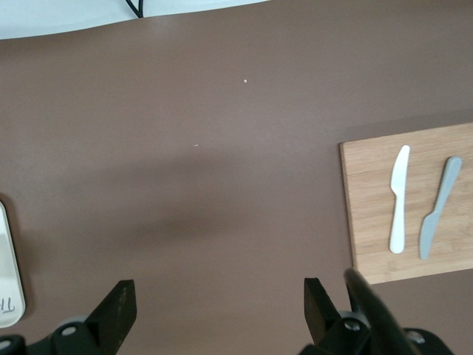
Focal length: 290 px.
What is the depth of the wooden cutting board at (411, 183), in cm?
48.3
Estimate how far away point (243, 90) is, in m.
0.45
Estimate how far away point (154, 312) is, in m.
0.48
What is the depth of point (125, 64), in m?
0.44
